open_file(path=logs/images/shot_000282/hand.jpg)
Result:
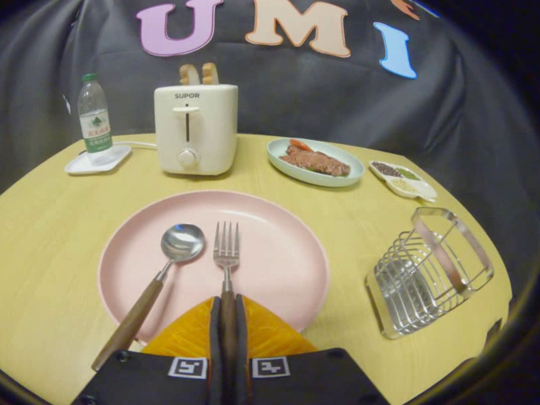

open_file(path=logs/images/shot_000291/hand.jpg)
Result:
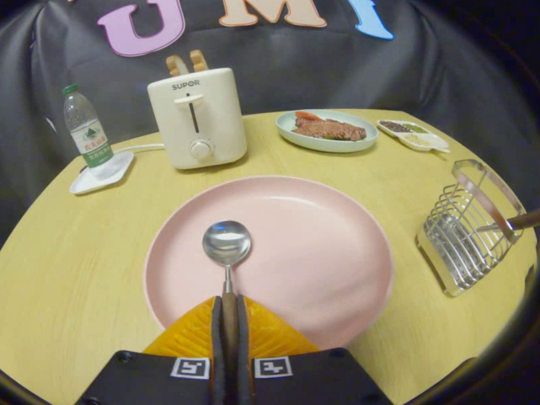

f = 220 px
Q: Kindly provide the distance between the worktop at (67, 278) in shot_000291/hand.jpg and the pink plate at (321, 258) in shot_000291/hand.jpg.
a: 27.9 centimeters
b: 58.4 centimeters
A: a
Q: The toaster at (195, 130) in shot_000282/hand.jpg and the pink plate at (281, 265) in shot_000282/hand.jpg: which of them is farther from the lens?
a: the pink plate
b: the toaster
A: b
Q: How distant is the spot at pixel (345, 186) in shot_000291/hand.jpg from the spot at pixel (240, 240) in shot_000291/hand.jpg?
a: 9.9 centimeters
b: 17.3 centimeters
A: b
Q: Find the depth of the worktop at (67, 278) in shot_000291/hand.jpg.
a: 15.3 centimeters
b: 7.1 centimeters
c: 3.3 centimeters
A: a
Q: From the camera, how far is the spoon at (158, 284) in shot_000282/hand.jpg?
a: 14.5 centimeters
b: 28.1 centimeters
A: a
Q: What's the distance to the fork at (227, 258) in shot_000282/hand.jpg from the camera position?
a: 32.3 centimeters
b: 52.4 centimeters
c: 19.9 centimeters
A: c
